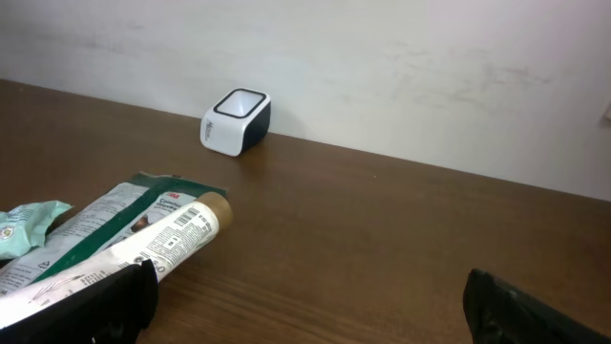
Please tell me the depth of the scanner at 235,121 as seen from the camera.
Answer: About 0.533 metres.
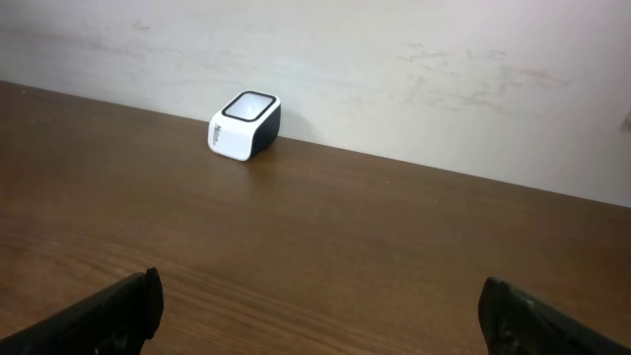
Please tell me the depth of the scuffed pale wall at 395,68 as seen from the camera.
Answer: About 0.558 metres.
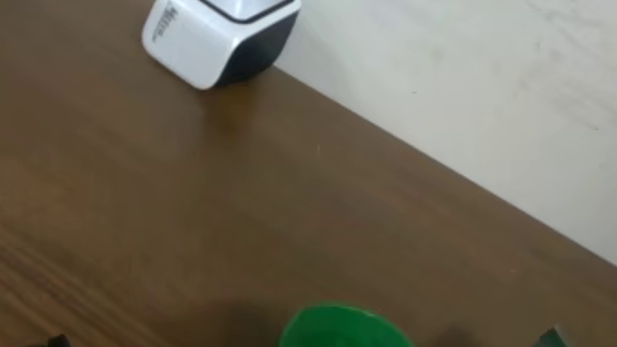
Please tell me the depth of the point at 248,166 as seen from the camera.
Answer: About 0.470 metres.
